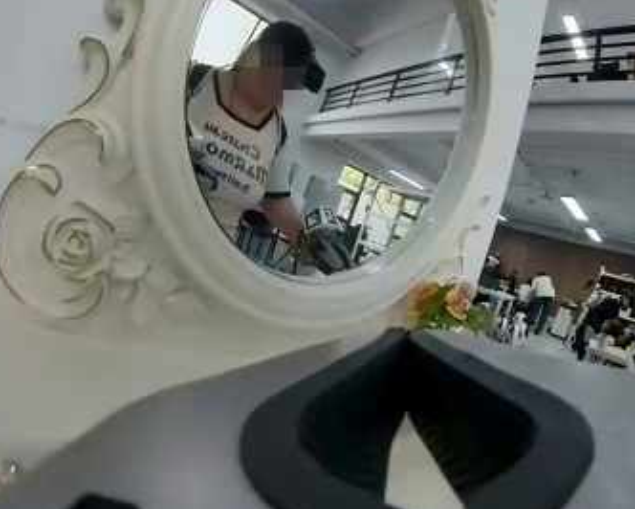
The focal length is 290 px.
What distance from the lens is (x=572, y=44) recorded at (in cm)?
166.0

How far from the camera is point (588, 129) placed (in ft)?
4.90

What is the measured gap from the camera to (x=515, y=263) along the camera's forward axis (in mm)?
5216

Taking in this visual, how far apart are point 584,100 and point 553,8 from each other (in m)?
2.83

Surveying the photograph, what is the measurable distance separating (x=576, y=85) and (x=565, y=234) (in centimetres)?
397.9

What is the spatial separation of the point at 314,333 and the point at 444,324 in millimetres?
182

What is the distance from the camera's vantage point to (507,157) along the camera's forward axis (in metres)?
0.53

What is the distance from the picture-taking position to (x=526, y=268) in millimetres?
5063

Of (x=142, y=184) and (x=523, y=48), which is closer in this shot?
(x=142, y=184)

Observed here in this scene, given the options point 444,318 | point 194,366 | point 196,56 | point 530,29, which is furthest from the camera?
point 530,29

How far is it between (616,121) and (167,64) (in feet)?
9.10

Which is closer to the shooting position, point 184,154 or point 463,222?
point 184,154

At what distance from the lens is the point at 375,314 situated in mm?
426

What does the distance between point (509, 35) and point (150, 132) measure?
0.66 meters

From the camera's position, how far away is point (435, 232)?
0.44m

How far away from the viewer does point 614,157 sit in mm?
1738

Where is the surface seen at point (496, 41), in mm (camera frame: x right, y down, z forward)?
(313, -390, 359)

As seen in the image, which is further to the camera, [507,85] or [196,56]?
[507,85]

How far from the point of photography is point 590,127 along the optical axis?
147.7 centimetres

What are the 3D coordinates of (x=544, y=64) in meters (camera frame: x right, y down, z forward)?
(2.307, -1.958, 1.919)

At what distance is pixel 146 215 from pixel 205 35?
0.17 meters

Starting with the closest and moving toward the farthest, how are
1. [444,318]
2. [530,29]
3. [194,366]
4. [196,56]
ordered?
[196,56], [194,366], [444,318], [530,29]

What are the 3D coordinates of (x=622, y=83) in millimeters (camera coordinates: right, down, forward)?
(2372, -1276, 1148)
